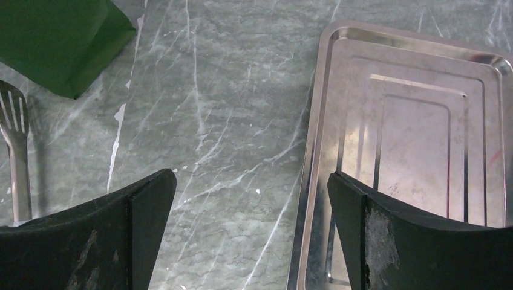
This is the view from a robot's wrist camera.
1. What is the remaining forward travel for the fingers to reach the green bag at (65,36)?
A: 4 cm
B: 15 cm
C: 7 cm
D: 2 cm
B: 15 cm
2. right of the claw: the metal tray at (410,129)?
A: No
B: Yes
B: Yes
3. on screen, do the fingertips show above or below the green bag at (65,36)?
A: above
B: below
B: below
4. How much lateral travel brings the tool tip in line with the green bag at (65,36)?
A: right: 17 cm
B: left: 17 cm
B: left: 17 cm
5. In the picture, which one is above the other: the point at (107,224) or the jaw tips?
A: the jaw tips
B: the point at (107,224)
A: the jaw tips
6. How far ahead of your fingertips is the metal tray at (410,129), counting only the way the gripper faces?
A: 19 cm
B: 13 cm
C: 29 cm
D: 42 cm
B: 13 cm
